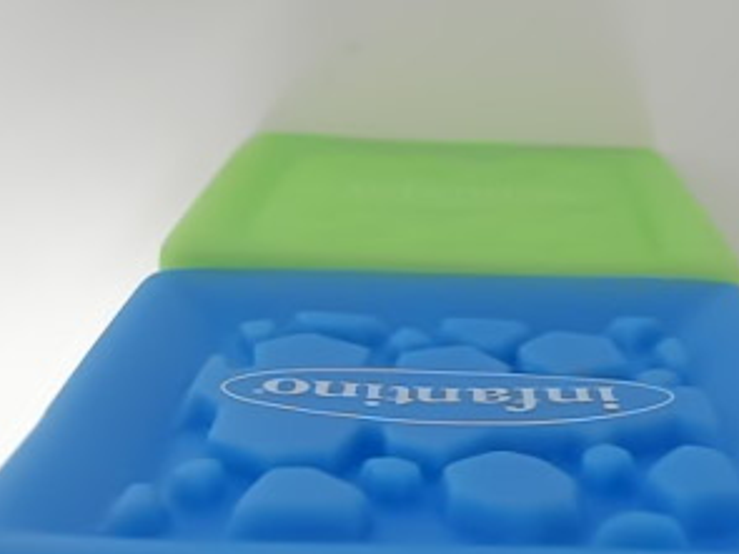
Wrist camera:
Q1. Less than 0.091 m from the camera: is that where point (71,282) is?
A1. no

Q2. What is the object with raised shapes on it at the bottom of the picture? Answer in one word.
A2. Block

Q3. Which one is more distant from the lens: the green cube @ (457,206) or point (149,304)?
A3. green cube @ (457,206)

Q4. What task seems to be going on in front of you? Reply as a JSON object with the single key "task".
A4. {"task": "handling toy blocks"}

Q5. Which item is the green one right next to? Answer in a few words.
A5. The blue toy block

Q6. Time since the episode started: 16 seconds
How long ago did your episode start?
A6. The episode started 16 seconds ago.

